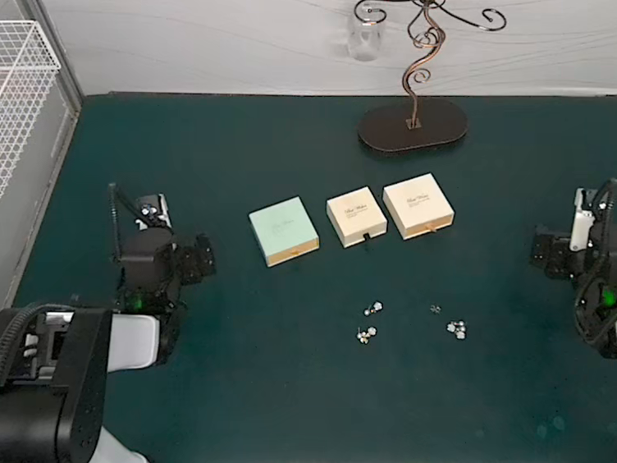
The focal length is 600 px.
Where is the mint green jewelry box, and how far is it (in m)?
(284, 231), 0.998 m
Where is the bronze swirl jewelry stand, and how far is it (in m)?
(430, 20), 0.988 m
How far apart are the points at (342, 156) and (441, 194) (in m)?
0.234
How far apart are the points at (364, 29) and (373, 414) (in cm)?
62.5
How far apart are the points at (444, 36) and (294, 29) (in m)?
0.321
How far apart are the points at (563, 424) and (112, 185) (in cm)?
68.6
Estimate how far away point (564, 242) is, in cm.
87.8
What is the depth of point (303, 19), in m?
1.150
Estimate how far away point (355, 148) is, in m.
1.185
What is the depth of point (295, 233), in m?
0.998
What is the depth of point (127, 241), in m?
0.729
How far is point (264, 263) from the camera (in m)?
0.988
